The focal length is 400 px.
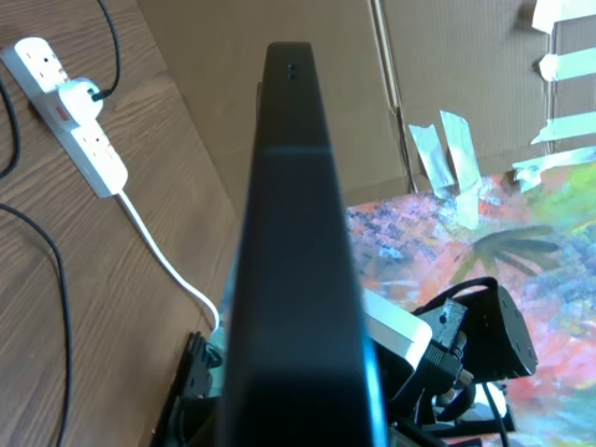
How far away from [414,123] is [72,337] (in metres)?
0.751

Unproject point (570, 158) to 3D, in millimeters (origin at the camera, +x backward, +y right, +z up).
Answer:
(-913, 617, 148)

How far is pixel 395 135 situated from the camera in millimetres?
902

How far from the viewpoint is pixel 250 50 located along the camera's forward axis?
2.683ft

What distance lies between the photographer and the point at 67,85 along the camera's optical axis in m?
0.467

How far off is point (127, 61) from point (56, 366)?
0.518 m

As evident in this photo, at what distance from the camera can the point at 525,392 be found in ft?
4.688

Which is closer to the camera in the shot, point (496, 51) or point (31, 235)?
point (31, 235)

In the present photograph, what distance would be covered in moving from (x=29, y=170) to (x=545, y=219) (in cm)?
108.5

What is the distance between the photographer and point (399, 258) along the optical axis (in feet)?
3.651

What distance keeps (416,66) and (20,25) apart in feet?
2.202

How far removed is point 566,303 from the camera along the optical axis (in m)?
1.174

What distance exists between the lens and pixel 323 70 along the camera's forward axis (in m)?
0.830

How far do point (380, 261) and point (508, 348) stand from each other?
891mm

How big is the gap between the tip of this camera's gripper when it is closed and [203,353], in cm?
63.7

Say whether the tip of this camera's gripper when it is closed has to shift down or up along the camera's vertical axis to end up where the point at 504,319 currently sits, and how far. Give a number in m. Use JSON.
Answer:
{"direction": "down", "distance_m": 0.024}

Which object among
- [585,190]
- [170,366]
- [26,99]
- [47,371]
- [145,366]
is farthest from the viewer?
[585,190]

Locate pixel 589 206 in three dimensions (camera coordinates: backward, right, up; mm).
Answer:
(-985, 712, 41)

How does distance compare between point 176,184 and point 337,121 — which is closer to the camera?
point 176,184

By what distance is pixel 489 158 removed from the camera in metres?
0.923

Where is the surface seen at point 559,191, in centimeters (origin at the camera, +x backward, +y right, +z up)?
(-96.7, 62.7, 7.6)

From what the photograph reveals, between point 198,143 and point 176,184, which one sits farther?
point 198,143

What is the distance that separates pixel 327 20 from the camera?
0.777 metres

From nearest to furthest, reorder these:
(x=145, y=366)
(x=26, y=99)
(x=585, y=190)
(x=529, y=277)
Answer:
(x=26, y=99) < (x=145, y=366) < (x=585, y=190) < (x=529, y=277)

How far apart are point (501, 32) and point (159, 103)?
67.2 cm

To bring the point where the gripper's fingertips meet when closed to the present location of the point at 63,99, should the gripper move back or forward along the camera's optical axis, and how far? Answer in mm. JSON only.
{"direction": "forward", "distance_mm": 363}

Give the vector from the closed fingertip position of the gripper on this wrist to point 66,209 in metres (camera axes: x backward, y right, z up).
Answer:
(-0.396, -0.283, 0.051)
